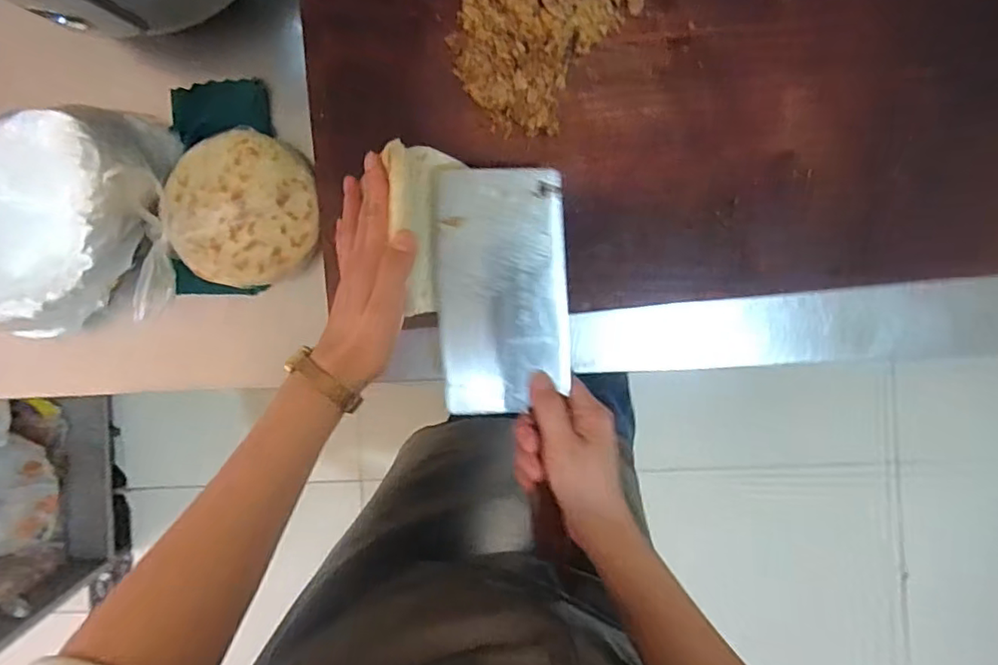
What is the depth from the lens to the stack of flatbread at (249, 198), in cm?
48.4
